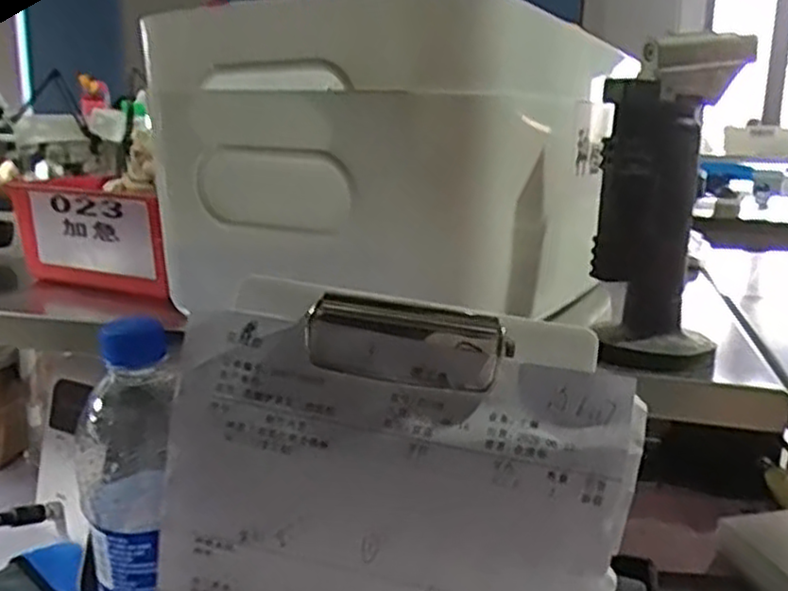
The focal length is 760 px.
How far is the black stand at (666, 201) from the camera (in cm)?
35.1
